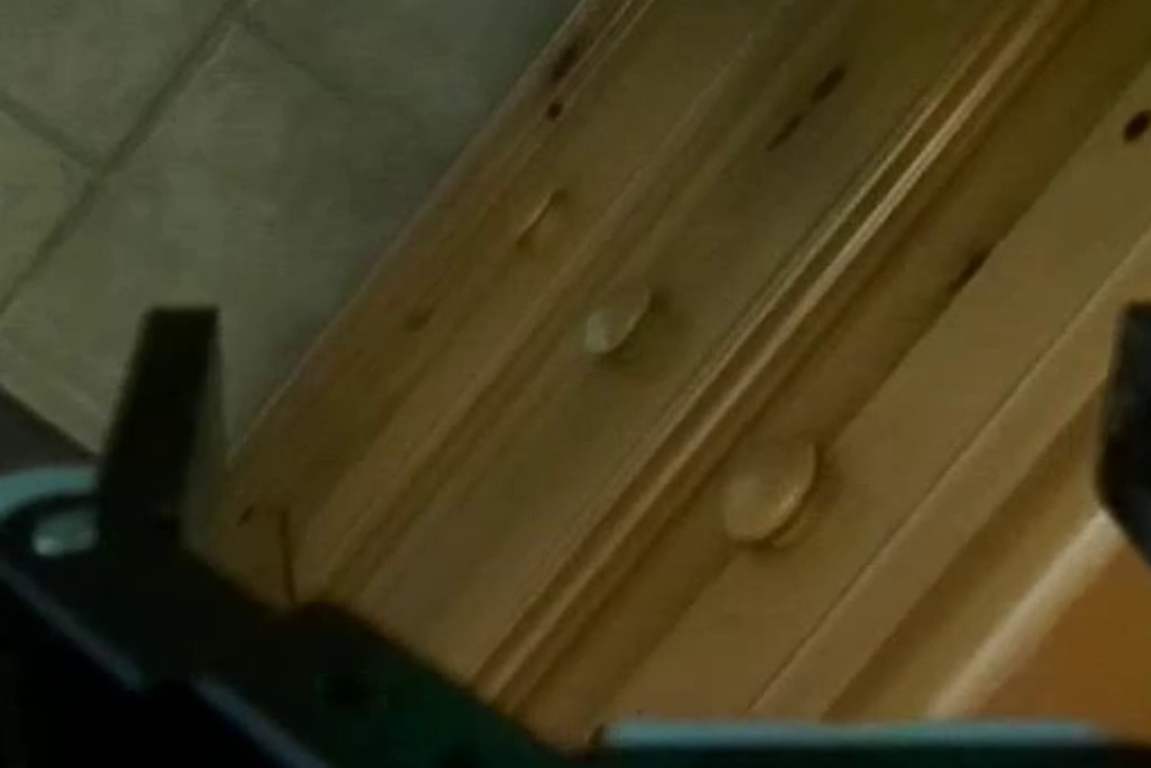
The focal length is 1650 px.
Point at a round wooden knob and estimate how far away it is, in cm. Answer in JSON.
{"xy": [775, 469], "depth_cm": 58.3}
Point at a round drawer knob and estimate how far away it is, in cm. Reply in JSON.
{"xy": [616, 316], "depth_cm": 78.3}
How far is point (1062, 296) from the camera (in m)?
0.536
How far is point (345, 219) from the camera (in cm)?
122.2
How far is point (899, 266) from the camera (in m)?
0.637
